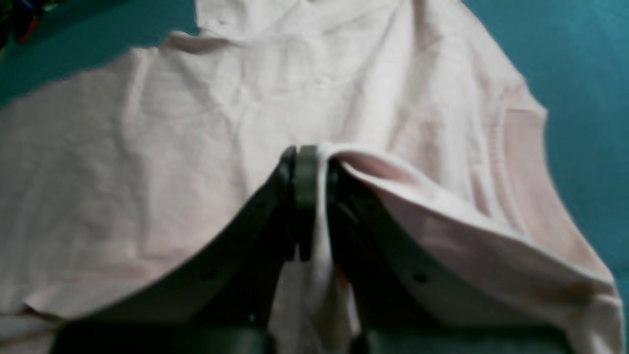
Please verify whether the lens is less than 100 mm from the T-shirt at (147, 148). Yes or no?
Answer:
no
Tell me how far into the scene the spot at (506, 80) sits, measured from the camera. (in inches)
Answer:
7.5 in
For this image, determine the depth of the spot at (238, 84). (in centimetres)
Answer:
25.8 cm
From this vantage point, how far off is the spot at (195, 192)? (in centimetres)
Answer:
22.5 cm
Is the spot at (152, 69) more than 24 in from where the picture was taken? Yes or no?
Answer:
no
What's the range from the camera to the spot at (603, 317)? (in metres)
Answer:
0.119 m
